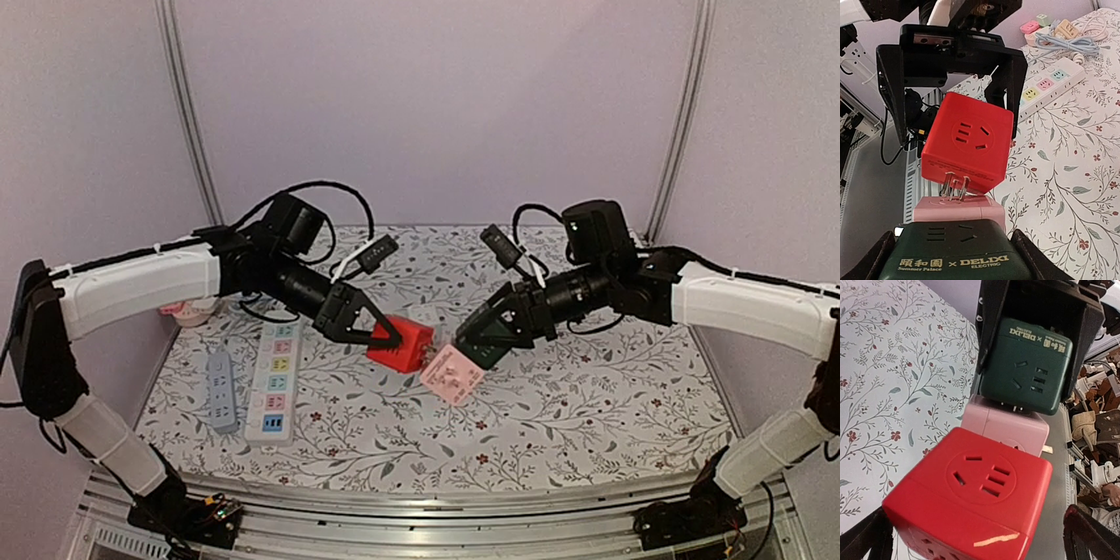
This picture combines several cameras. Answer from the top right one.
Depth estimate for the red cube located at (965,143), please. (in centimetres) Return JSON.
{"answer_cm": 13.4}
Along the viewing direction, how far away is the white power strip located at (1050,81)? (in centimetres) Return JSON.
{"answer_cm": 39.9}
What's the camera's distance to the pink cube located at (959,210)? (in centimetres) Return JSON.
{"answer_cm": 11.6}
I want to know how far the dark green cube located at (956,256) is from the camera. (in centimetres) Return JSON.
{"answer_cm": 6.5}
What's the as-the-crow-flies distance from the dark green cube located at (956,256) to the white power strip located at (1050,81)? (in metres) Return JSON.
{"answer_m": 0.436}
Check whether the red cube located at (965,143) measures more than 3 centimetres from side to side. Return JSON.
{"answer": true}
